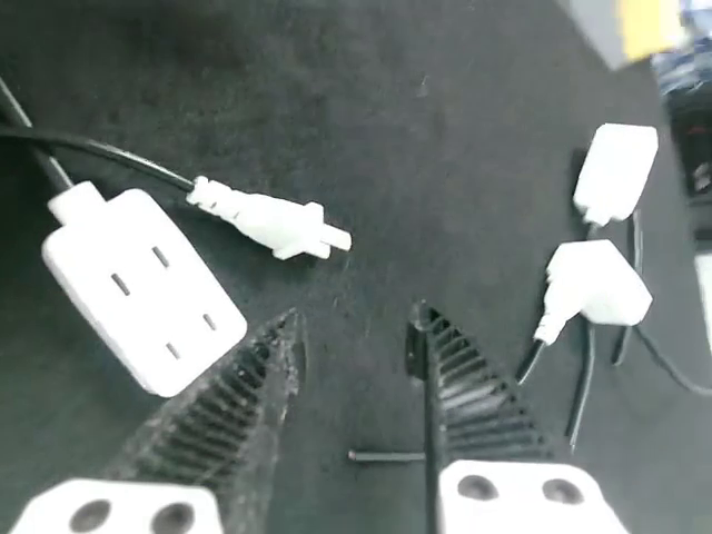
(1) How far into the scene is the spot at (368, 318), counting from the camera? Report lengths in centimeters.
Solution: about 19.1 cm
(2) Which is closer to the camera if you compare the spot at (531, 448) and the spot at (496, 101)?
Solution: the spot at (531, 448)
(3) How much more distant from the viewpoint is the spot at (643, 92) than the spot at (151, 309)? Report lengths in centimeters.
Solution: about 21.5 cm
(4) Estimate the distance that separates the spot at (496, 101) and the spot at (151, 309). Report lengths in centimeters.
Solution: about 19.4 cm
(5) How far does the spot at (495, 216) lie from the point of view of this shot? Report lengths in centimeters.
Solution: about 24.3 cm
(6) How far back from the lens is the spot at (516, 185)? Report lengths in centimeters.
Solution: about 25.5 cm
